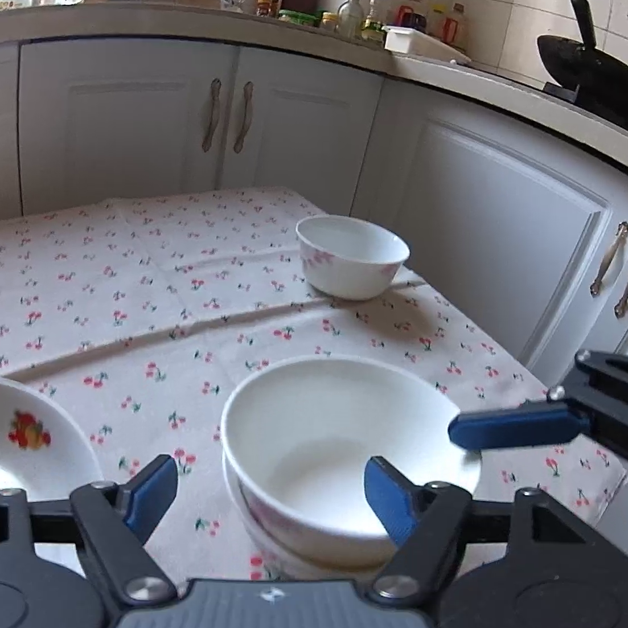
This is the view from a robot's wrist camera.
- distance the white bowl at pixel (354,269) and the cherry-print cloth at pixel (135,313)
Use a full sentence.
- distance from the white bowl at pixel (354,269) to the cherry-print cloth at pixel (135,313) is roughly 18.7 centimeters
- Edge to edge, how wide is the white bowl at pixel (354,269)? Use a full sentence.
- The true width of the white bowl at pixel (354,269) is 9.0 centimeters.
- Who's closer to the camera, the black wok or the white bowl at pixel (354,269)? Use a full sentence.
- In the comparison between the black wok and the white bowl at pixel (354,269), the closer to the camera is the white bowl.
